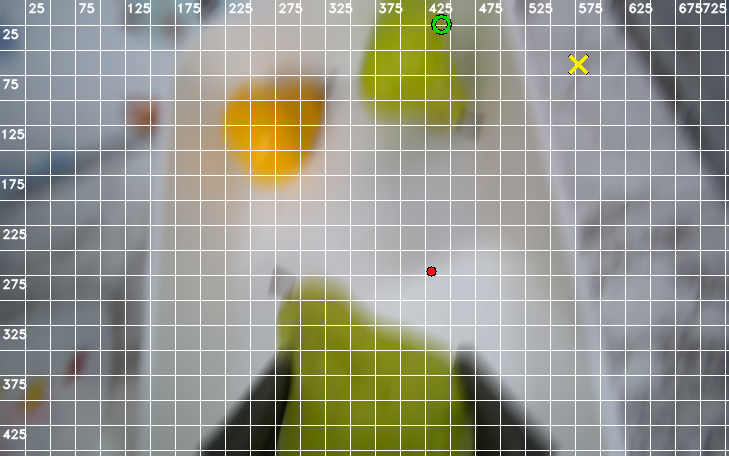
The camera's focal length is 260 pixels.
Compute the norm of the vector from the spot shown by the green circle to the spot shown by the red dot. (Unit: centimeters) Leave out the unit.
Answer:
15.8
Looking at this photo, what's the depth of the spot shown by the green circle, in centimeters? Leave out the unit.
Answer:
16.8
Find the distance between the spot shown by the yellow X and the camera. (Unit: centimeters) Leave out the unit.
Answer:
19.2
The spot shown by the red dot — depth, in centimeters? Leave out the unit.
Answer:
19.2
